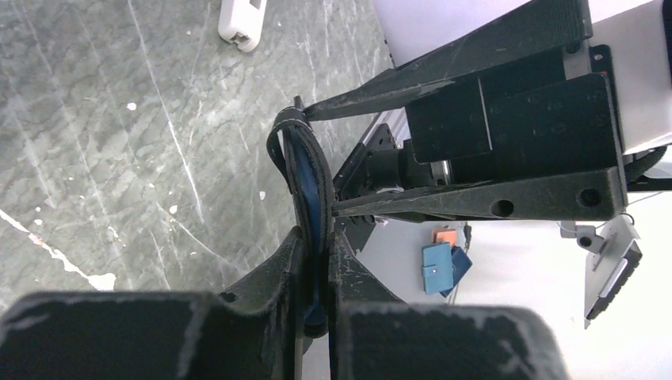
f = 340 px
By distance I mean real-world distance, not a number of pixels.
The distance of the spot at pixel [105, 57] from the spot at pixel [366, 73] is about 41 cm.
The distance between the lens and the spot at pixel [374, 228] is 60 cm.
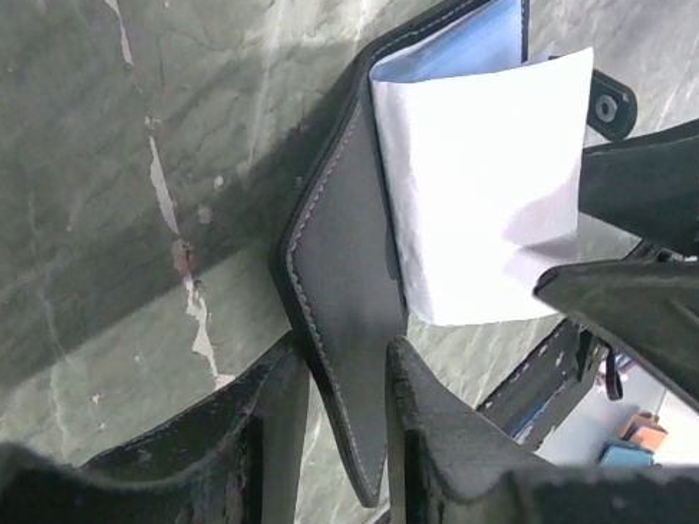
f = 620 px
The distance of the spot at pixel [6, 230] from the spot at pixel [191, 198] is about 4 cm.
The distance between the lens and the spot at pixel [3, 253] is 12 cm.
